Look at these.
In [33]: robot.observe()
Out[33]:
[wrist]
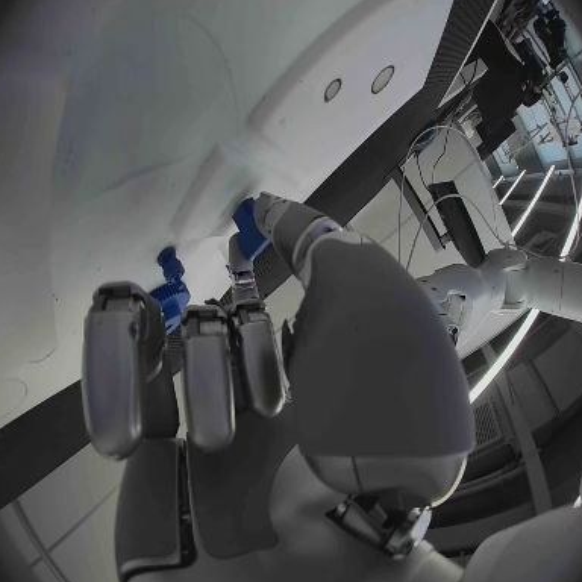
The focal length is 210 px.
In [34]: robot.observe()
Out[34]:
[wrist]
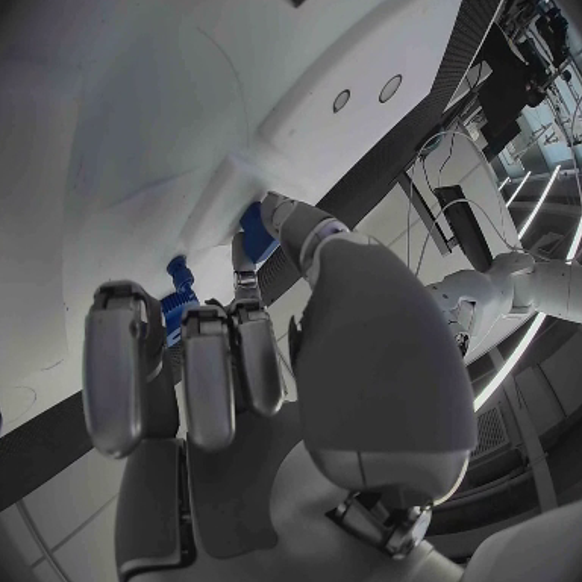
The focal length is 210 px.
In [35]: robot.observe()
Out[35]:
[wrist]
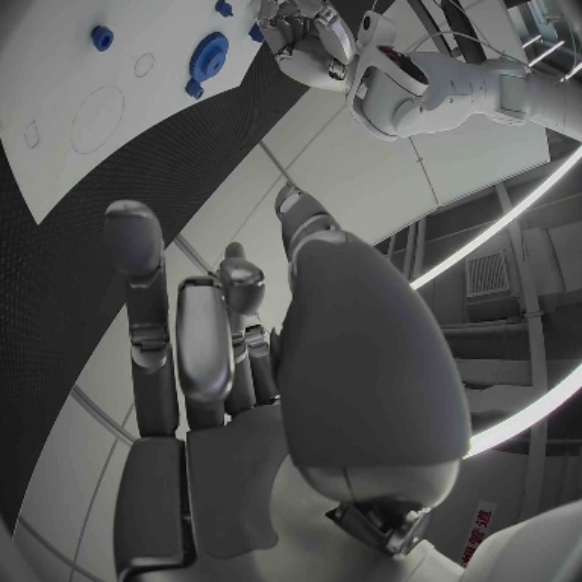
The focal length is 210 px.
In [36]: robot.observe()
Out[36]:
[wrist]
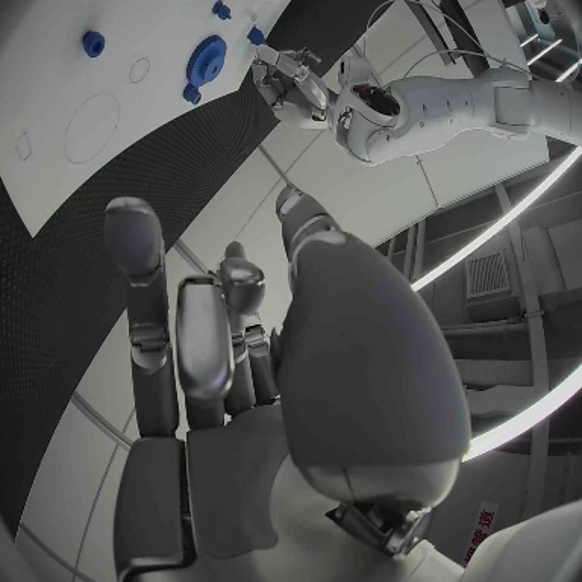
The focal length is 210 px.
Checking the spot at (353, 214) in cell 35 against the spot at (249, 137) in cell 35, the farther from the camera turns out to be the spot at (353, 214) in cell 35.
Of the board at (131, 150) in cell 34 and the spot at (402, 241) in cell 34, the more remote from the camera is the spot at (402, 241) in cell 34.
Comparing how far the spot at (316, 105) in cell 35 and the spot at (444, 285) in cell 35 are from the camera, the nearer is the spot at (316, 105) in cell 35.
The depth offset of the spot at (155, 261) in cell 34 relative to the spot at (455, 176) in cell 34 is -88.7 cm.
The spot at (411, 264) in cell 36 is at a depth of 328.3 cm.
